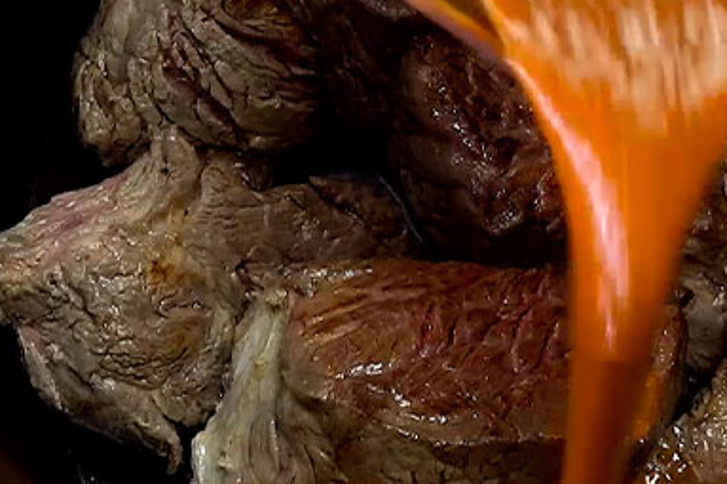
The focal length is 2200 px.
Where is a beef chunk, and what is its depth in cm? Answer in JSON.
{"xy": [391, 401], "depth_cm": 38.5}
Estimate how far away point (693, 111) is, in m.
0.351
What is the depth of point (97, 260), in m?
0.407
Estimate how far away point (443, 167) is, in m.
0.420
